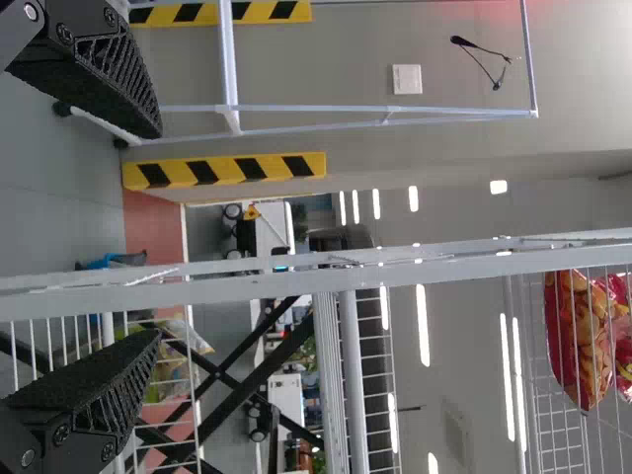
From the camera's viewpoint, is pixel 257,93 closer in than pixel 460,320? Yes
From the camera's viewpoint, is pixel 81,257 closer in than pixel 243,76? Yes
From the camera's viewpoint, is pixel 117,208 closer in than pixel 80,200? No
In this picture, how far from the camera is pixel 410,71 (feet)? 5.5
